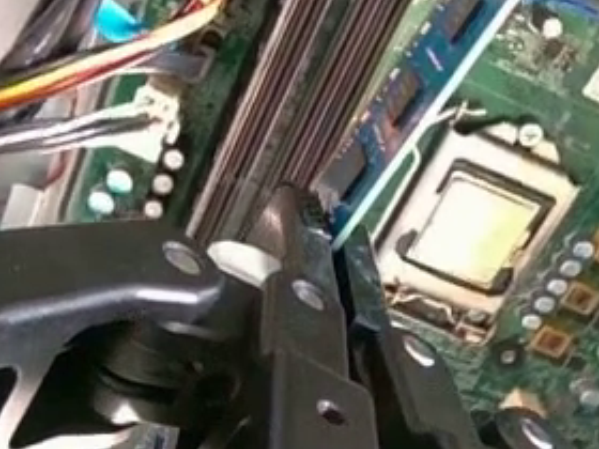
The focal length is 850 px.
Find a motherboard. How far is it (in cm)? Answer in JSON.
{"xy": [587, 50], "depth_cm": 24.2}
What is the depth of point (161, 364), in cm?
11.7
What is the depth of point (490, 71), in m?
0.247
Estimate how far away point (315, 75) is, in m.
0.243
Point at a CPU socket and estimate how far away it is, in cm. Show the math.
Pixel: (478, 210)
Endpoints: (419, 294), (522, 149)
Size in the image = √((522 − 419)² + (294 − 149)²) = 178 px
Actual size ≈ 5.6 cm
Distance from the camera = focal length × actual size / size in the image = 850 × 5.6 / 178 = 26.7 cm
